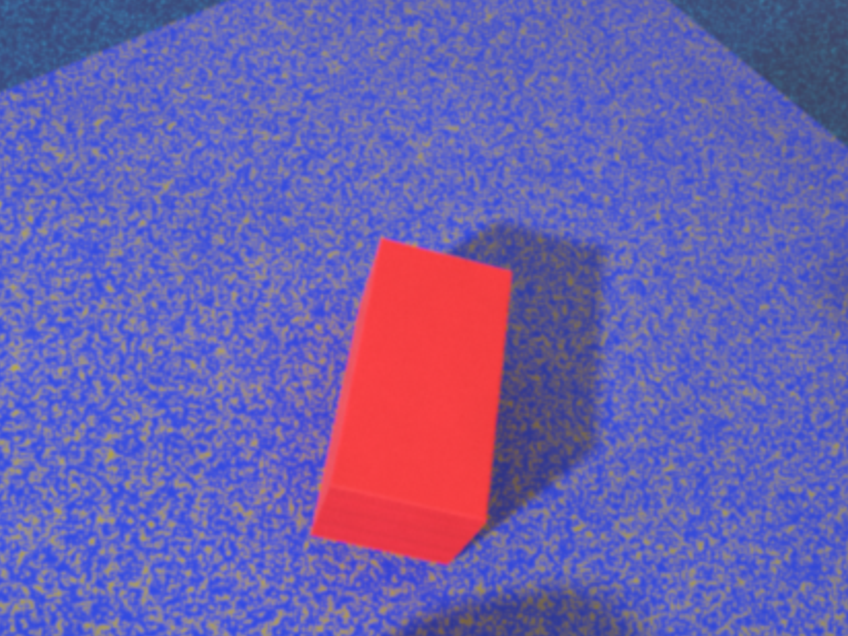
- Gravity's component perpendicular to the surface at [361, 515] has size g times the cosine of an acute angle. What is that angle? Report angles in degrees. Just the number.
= 90
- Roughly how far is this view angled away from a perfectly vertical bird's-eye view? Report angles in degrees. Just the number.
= 35
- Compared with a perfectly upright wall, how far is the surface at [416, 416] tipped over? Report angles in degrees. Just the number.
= 90
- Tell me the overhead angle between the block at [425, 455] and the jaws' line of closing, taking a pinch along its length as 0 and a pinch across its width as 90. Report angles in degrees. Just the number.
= 83
